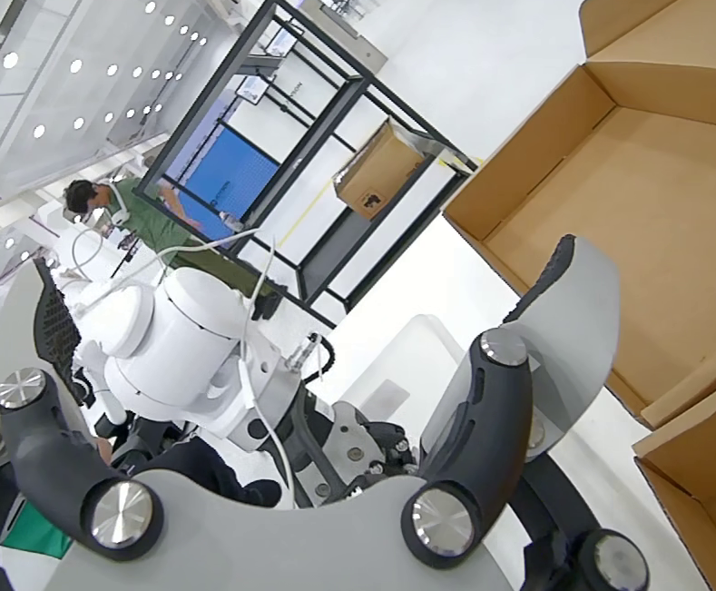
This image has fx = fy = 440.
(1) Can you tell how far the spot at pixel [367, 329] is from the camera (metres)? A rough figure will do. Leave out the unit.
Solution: 0.63
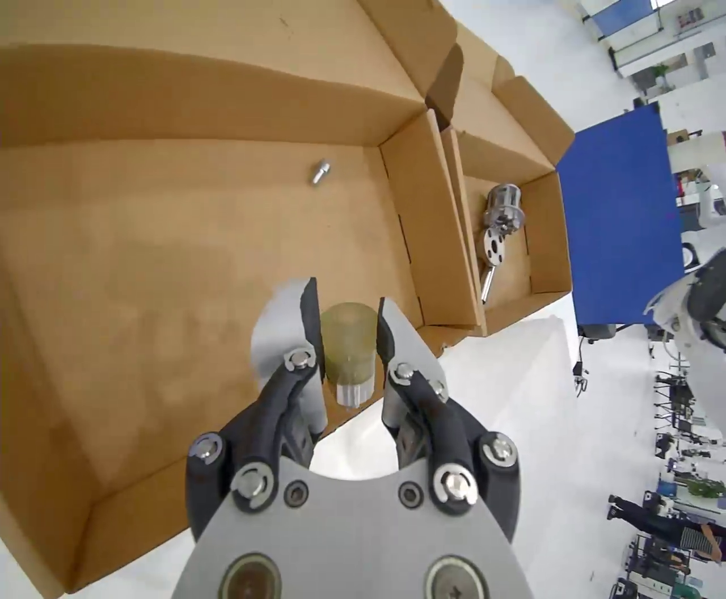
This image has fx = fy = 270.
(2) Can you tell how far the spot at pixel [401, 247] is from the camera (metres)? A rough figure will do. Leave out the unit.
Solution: 0.30
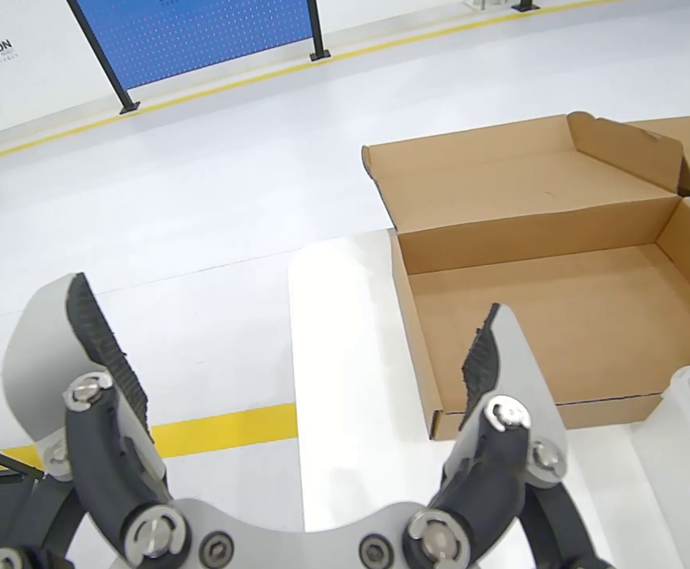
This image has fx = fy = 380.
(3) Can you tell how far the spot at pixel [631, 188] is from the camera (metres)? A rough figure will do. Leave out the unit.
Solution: 0.47
